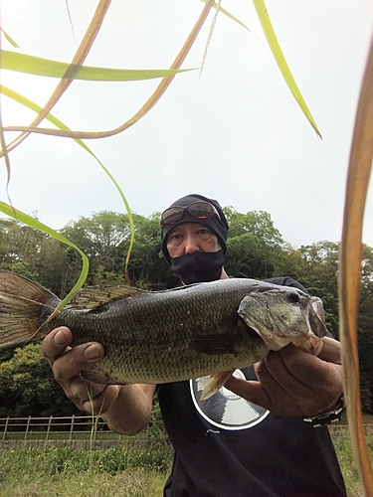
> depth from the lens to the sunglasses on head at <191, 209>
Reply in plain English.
Looks like 146.5 centimeters.
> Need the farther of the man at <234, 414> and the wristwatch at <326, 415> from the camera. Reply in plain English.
Farther: the man
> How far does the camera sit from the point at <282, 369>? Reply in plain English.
79.0 centimeters.
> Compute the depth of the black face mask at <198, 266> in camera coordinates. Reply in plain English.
132.7 centimeters from the camera.
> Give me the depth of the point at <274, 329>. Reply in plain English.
Looks like 76.1 centimeters.
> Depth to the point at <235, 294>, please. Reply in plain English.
Around 81.8 centimeters.
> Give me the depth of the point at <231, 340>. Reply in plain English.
About 78.2 centimeters from the camera.
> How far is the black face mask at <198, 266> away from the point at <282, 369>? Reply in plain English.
About 56.7 centimeters, straight-line.
